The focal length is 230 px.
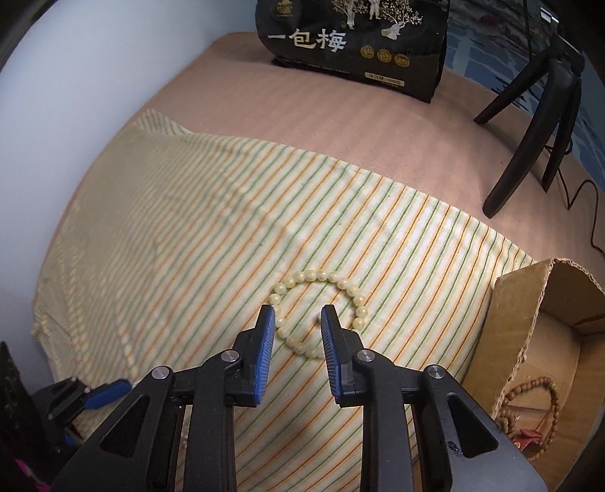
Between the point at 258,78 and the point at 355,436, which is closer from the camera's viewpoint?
the point at 355,436

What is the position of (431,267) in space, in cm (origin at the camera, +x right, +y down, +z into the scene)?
(8.9, 1.1, 13.7)

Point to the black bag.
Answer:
(356,42)

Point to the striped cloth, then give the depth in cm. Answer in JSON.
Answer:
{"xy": [189, 227], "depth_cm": 18.2}

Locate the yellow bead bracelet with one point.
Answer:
(321, 299)

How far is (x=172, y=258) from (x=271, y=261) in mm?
88

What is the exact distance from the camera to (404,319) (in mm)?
131

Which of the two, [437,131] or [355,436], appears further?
[437,131]

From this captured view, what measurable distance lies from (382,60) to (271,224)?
211 mm

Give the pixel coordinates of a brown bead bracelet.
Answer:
(529, 401)

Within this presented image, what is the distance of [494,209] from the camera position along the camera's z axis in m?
0.141

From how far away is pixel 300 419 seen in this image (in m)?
0.121

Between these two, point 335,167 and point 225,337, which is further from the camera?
point 335,167

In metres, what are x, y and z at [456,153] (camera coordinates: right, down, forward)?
(0.148, -0.091, 0.166)

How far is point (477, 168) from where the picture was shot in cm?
15.8

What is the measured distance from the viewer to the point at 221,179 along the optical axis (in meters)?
0.191

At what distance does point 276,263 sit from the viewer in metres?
0.159

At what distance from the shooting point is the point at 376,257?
147 mm

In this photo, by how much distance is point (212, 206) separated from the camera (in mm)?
184

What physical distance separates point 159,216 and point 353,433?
9.38 inches

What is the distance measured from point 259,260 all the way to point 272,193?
0.054 meters

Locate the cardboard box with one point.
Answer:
(529,303)
